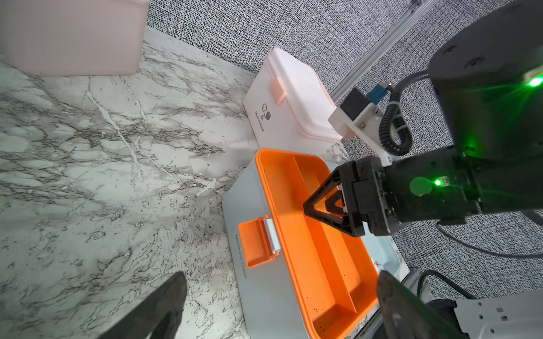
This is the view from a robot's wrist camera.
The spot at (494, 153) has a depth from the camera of 116 millimeters.
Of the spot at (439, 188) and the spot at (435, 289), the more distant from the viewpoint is the spot at (435, 289).
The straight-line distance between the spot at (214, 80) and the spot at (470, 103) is 492 millimeters.
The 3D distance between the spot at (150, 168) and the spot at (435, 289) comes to 857 millimeters.
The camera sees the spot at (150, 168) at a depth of 281 millimeters.
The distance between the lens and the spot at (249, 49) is 602 millimeters.
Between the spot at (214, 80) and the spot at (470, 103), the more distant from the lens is the spot at (214, 80).
